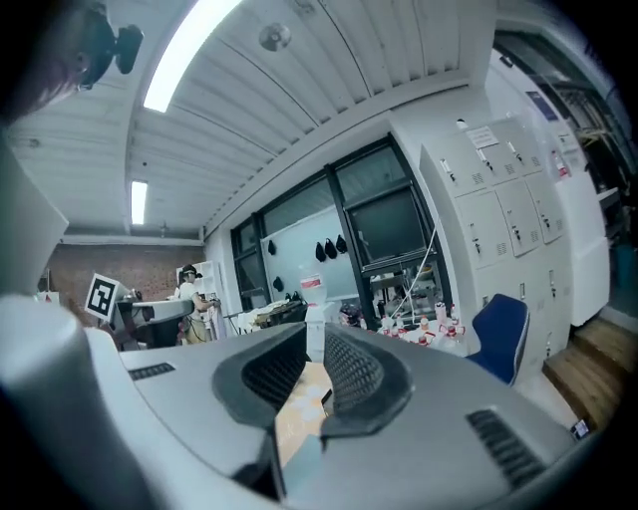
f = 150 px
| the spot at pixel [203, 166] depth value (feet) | 5.5 |
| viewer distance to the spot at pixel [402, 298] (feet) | 5.4 |
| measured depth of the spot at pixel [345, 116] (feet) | 4.7 |
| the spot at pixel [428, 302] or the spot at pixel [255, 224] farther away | spot at pixel [255, 224] |
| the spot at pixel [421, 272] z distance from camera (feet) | 5.2 |
